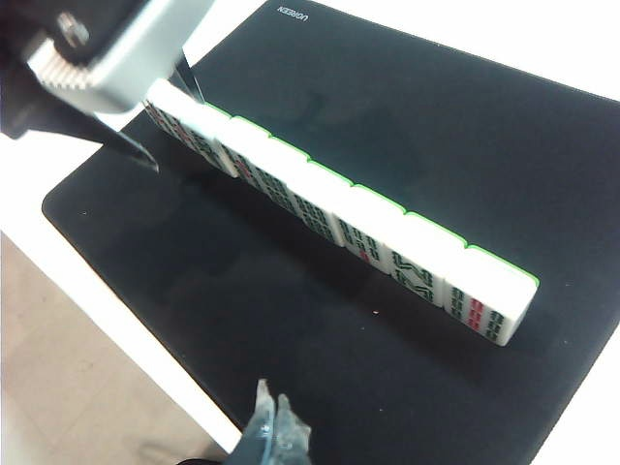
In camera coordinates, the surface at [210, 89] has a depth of 36.8 centimetres.
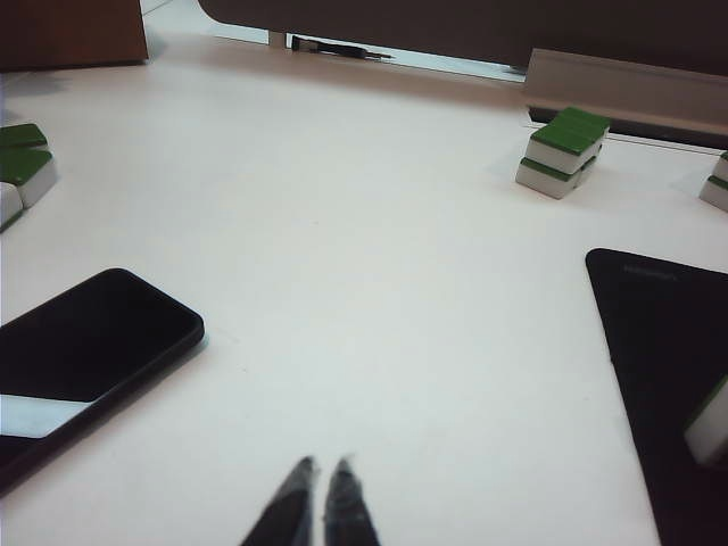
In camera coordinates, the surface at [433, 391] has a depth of 26.1 centimetres.
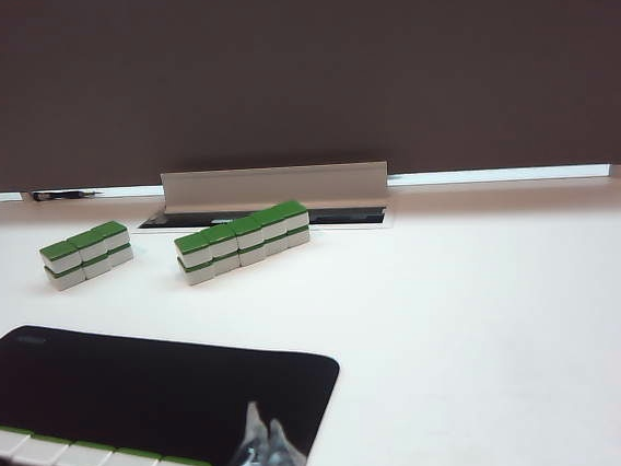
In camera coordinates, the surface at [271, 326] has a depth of 48.5 centimetres.
